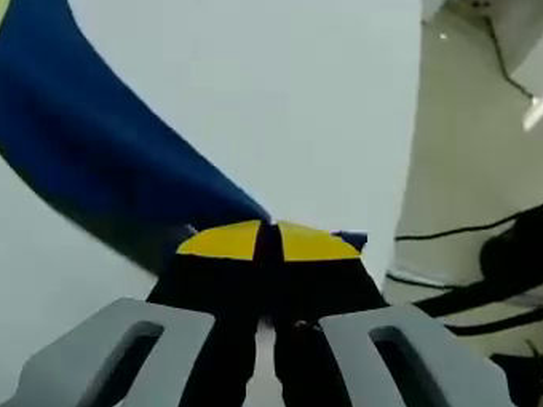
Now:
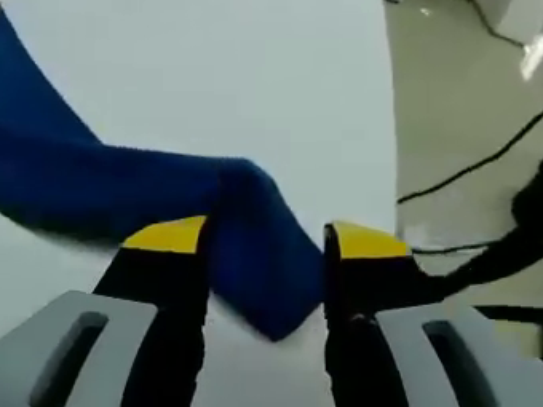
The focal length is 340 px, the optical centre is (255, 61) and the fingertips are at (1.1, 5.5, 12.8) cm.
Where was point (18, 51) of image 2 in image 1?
[64, 12]
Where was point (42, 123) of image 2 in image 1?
[82, 97]
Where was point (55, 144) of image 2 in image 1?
[91, 123]
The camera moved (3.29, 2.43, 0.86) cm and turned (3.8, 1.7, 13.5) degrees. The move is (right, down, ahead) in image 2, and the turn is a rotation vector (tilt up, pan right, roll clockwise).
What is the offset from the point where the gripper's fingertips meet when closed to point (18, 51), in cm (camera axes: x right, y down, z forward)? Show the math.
Match in image 1: (64, 12)
Lens distortion: large, but it has little effect on this depth
Corrected for the turn = (64, 12) rotated by (-3.8, -1.7, -13.5) degrees = (48, 82)
Disparity in y = 82 − 51 = 31 px
Pixels from centre = 82 − 61 = 21 px
Depth = (focal length × move down − pixels from centre × move ahead) / disparity = (340 × 2.43 − 21 × 0.86) / 31 = (826.2 − 18.06) / 31 = 808.14 / 31 = 26.1 cm
Right of the camera ≈ -22.1 cm
Down from the camera ≈ -0.9 cm
Offset = (right, down, depth) − fingertips = (-22.1, -0.9, 26.1) − (1.1, 5.5, 12.8) = (-23.2, -6.4, 13.3) cm
Is that point where the fingertips would close? no
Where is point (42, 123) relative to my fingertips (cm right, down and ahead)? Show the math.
Match in image 1: (82, 97)
Lens distortion: too large to triangulate
Depth by eye ≈ 20.2 cm
Right of the camera ≈ -14.9 cm
Down from the camera ≈ 4.3 cm
Offset = (right, down, depth) − fingertips = (-14.9, 4.3, 20.2) − (1.1, 5.5, 12.8) = (-16.0, -1.2, 7.4) cm
Is that point where the fingertips would close? no
